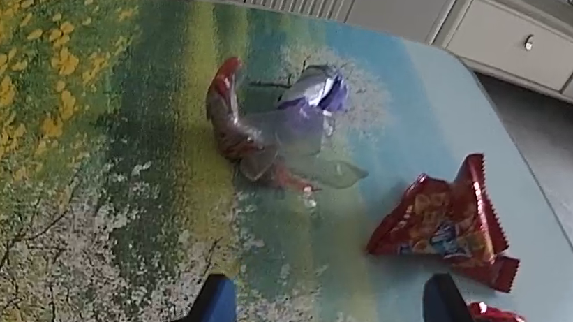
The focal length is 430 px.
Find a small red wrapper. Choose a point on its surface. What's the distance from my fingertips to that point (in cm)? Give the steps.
Where the fingertips would meet: pixel (328, 281), depth ≈ 13.1 cm
Small red wrapper: pixel (446, 221), depth ≈ 23.6 cm
Forward = object depth - fingertip depth = 23.6 - 13.1 = 10.5 cm
Right of the fingertips ≈ 6.7 cm
Down from the fingertips ≈ -0.6 cm
Distance = √(forward² + right² + down²) = √(10.5² + 6.7² + (-0.6)²) = 12.5 cm
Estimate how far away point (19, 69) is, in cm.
25.1
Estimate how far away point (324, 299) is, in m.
0.22
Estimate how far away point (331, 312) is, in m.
0.21
